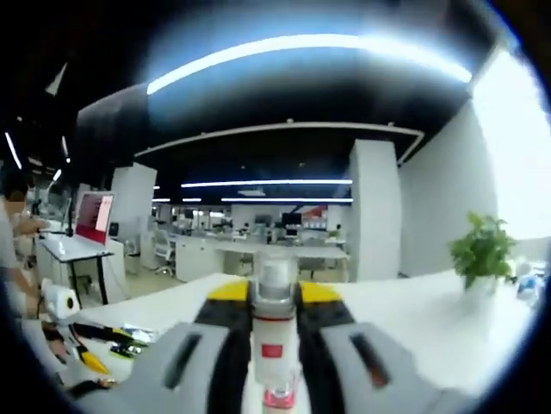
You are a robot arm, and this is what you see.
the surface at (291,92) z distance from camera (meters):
2.107
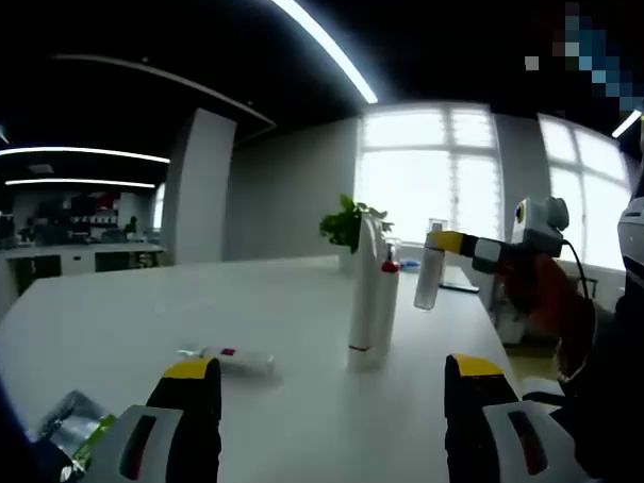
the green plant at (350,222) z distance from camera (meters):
1.060
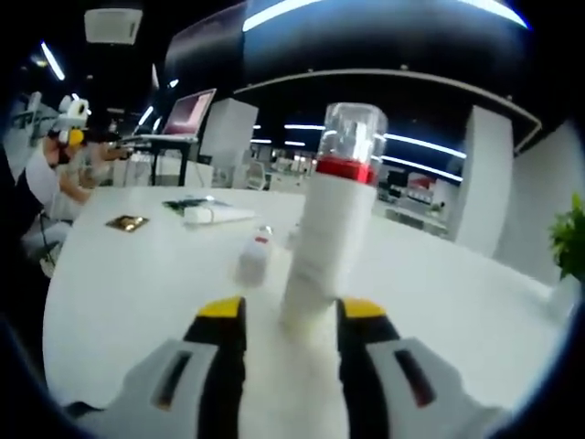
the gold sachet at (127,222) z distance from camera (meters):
0.225
